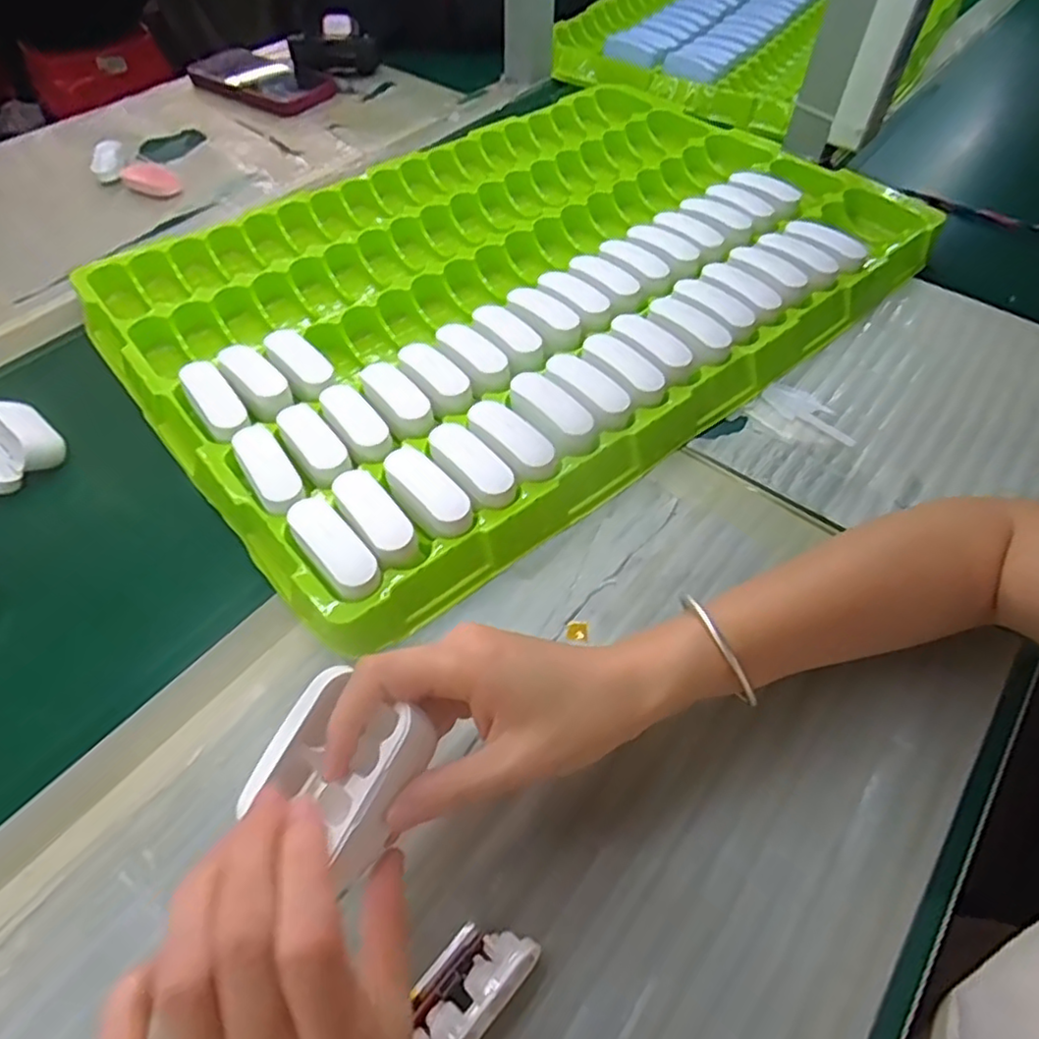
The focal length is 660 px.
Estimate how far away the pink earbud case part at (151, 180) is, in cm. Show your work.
Edges: (120, 171), (182, 189)
True span ≈ 6.0 cm
Apparent span = √((182 − 120)² + (189 − 171)²) = 65 px
Distance from the camera = focal length × true span / apparent span = 660 × 6.0 / 65 = 60.9 cm
